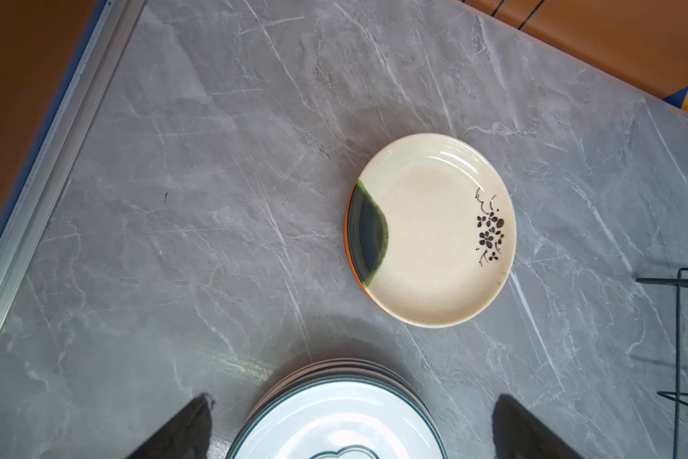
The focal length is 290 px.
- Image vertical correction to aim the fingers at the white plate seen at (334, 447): Down.
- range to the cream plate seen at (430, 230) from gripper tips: 20 cm.
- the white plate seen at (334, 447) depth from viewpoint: 23 cm.
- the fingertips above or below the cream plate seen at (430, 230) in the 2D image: Below.
